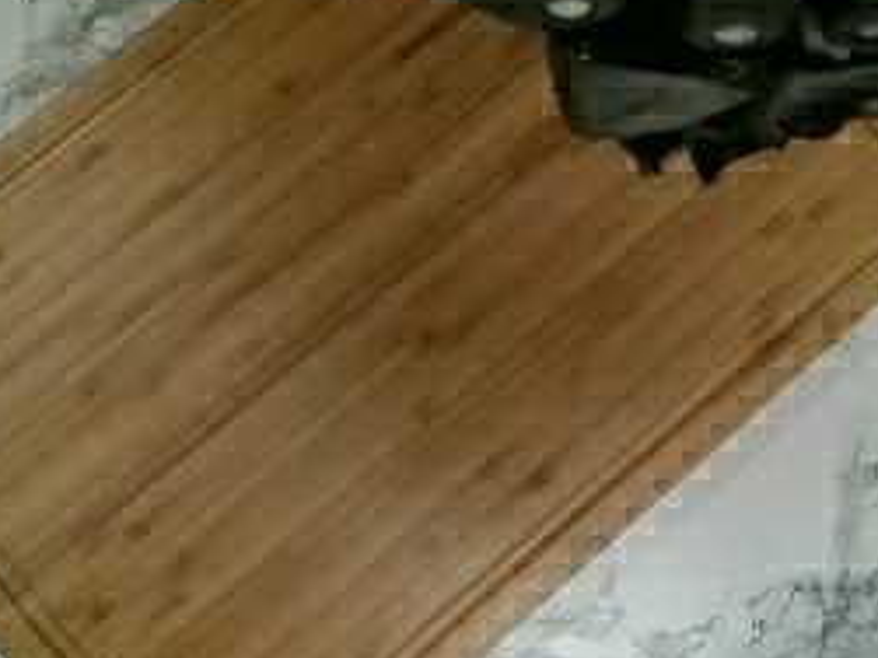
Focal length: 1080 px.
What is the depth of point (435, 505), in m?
0.428
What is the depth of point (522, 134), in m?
0.456
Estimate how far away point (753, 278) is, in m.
0.441
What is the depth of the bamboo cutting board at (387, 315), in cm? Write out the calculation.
Real size ≈ 29.6 cm
Edge pixels: (137, 36), (597, 549)
Size in the image = √((597 - 137)² + (549 - 36)²) = 689 px
Depth = focal length · real size / size in the image = 1080 · 29.6 / 689 = 46.4 cm
